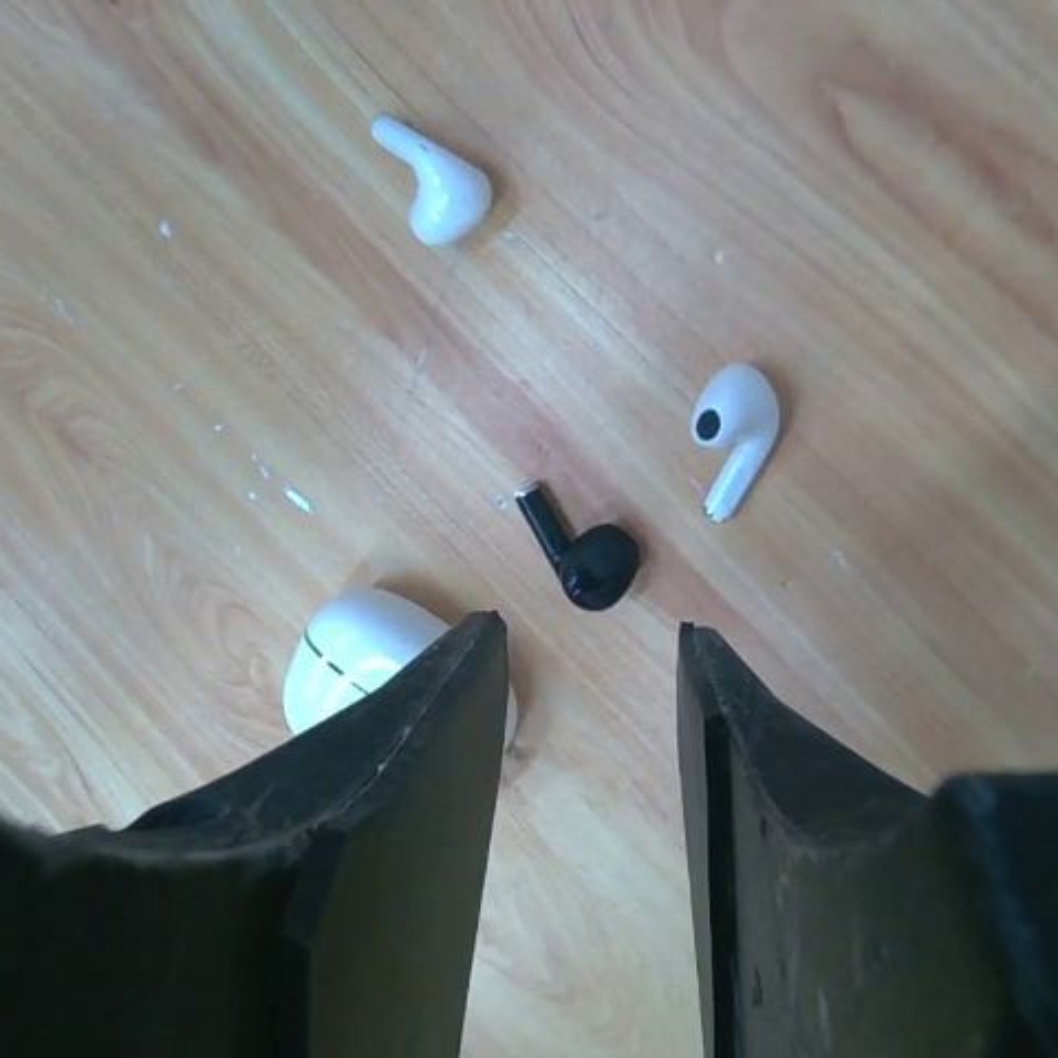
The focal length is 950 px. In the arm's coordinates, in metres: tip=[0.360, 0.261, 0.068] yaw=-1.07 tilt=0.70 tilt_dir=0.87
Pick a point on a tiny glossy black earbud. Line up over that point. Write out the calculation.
Tiny glossy black earbud: at (591, 560)
Where the gripper would land: (678, 551)
Offset right in the picture ≈ -0.016 m
Offset up in the picture ≈ 0.000 m
Picture right, in the arm's axes = (cos(yaw), sin(yaw)) = (cos(-1.07), sin(-1.07)) = (0.480, -0.877)
Picture up, in the arm's axes = (-sin(yaw), cos(yaw)) = (0.877, 0.480)
Move = offset right * picture right + offset up * picture up = -0.016 * (0.480, -0.877) + 0.000 * (0.877, 0.480) = (-0.008, 0.014) m
Goal = tip + move = (0.360, 0.261) + (-0.008, 0.014) = (0.352, 0.275) m
Distance to move = sqrt((-0.008)^2 + 0.014^2) = 0.016 m
Lined up to begin with (within 0.02 m)? 0.016 < 0.02, so yes
